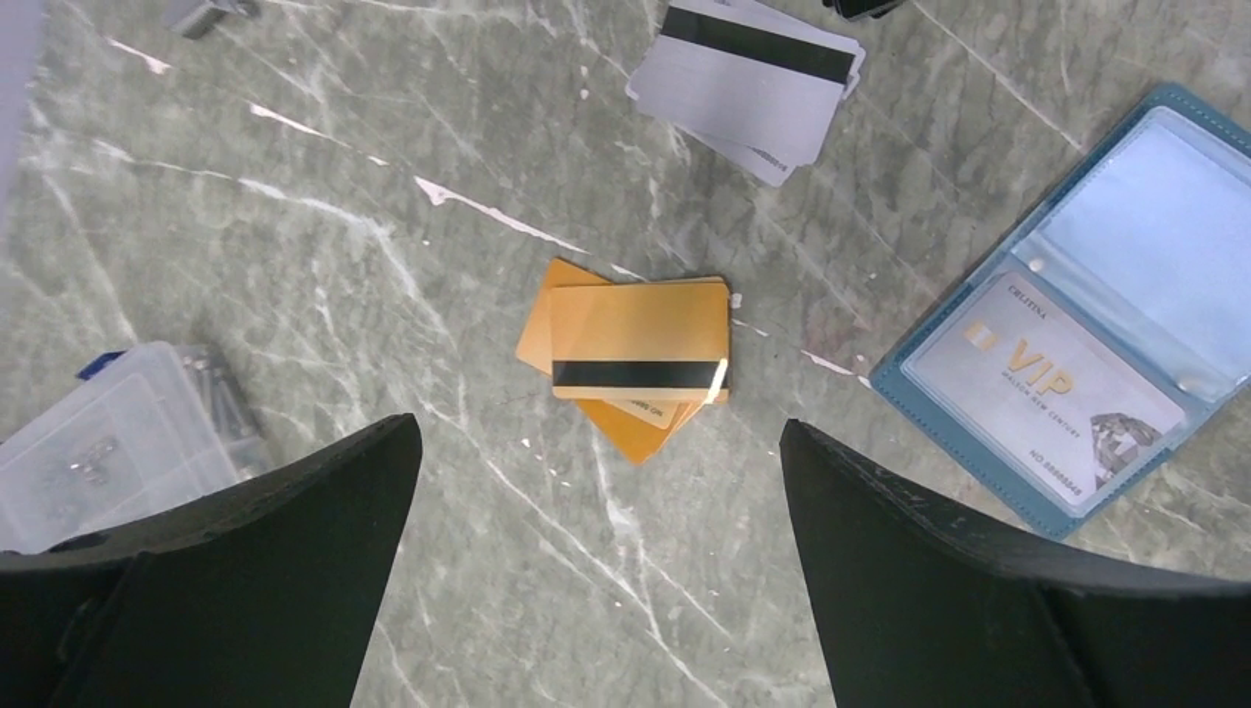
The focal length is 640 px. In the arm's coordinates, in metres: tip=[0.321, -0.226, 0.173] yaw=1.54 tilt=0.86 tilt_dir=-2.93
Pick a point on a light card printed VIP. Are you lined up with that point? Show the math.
Light card printed VIP: at (1023, 375)
Where the gripper would land if lowered straight down: (699, 378)
Error right in the picture ≈ 0.134 m
Error up in the picture ≈ 0.006 m
Picture right, in the arm's axes = (cos(yaw), sin(yaw)) = (cos(1.54), sin(1.54)) = (0.031, 1.000)
Picture up, in the arm's axes = (-sin(yaw), cos(yaw)) = (-1.000, 0.031)
Move = error right × picture right + error up × picture up = 0.134 × (0.031, 1.000) + 0.006 × (-1.000, 0.031) = (-0.002, 0.134) m
New position = tip + move = (0.321, -0.226) + (-0.002, 0.134) = (0.319, -0.092) m
Length of the move = √((-0.002)² + 0.134²) = 0.134 m
Lined up (within 0.02 m)? 0.134 ≥ 0.02, so no
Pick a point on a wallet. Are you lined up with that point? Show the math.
Wallet: at (1061, 372)
Where the gripper would land if lowered straight down: (699, 378)
Error right in the picture ≈ 0.147 m
Error up in the picture ≈ 0.008 m
Picture right, in the arm's axes = (cos(yaw), sin(yaw)) = (cos(1.54), sin(1.54)) = (0.031, 1.000)
Picture up, in the arm's axes = (-sin(yaw), cos(yaw)) = (-1.000, 0.031)
Move = error right × picture right + error up × picture up = 0.147 × (0.031, 1.000) + 0.008 × (-1.000, 0.031) = (-0.003, 0.147) m
New position = tip + move = (0.321, -0.226) + (-0.003, 0.147) = (0.318, -0.079) m
Length of the move = √((-0.003)² + 0.147²) = 0.147 m
Lined up (within 0.02 m)? 0.147 ≥ 0.02, so no
